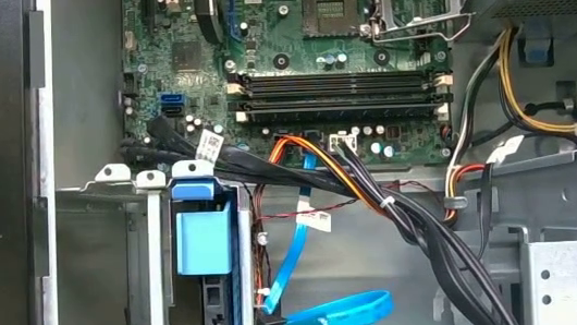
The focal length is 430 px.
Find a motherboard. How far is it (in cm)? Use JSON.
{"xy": [250, 46], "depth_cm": 32.3}
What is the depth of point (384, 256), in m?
0.335
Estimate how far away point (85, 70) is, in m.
0.255
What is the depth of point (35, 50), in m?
0.172
